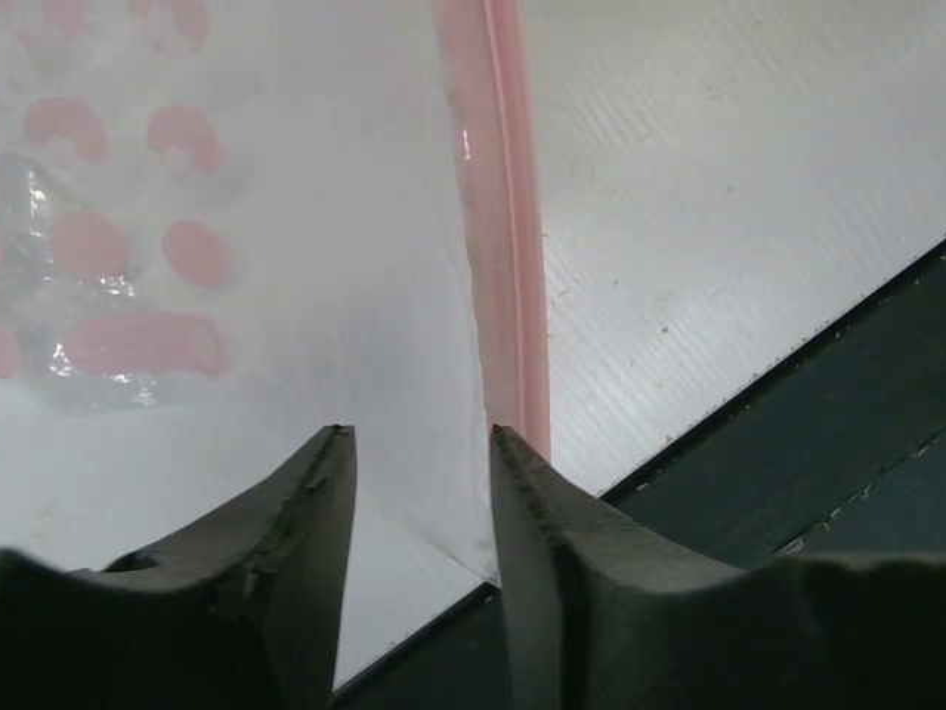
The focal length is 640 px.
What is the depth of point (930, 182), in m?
0.258
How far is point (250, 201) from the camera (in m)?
0.260
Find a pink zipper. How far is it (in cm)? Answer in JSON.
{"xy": [503, 222], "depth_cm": 26.0}
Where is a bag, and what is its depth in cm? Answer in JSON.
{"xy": [15, 222], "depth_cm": 26.2}
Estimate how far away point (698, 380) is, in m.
0.267
